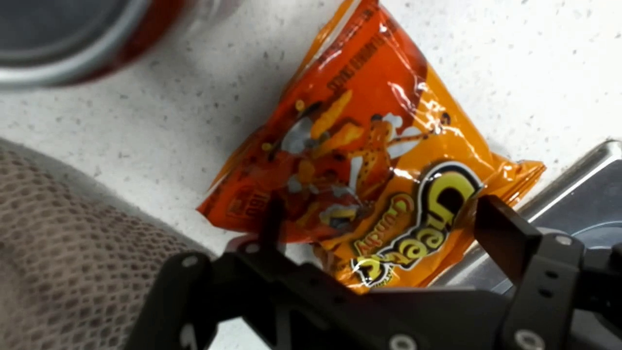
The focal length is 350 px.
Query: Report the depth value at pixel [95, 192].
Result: 17.5 centimeters
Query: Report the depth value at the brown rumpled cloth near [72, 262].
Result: 13.6 centimeters
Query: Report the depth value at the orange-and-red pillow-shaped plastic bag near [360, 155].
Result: 13.8 centimeters
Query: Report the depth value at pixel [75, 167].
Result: 16.9 centimeters
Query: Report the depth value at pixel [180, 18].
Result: 14.2 centimeters
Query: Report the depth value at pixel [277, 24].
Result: 14.5 centimeters
